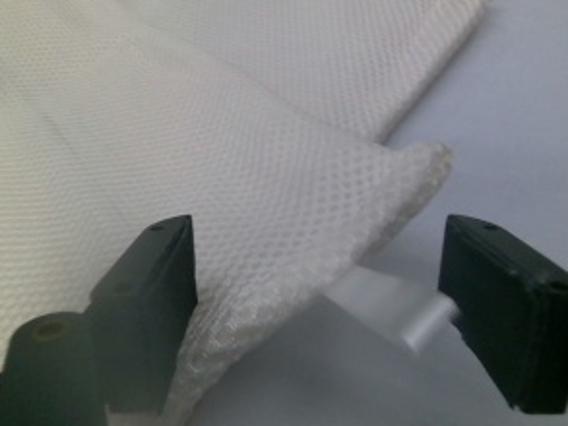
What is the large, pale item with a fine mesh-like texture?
It appears to be a piece of textured fabric.
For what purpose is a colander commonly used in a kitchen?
A colander is commonly used to drain water from foods such as pasta or washed vegetables.
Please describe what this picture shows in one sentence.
A close-up view shows white textured fabric with a small pale tag at its edge, lying on a plain light greyish surface between two dark gripper fingers.
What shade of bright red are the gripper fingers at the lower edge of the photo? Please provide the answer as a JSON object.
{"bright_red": false, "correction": "The gripper fingers are not red; they are dark, close to black."}
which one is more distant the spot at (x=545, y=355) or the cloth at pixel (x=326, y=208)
The cloth at pixel (x=326, y=208).
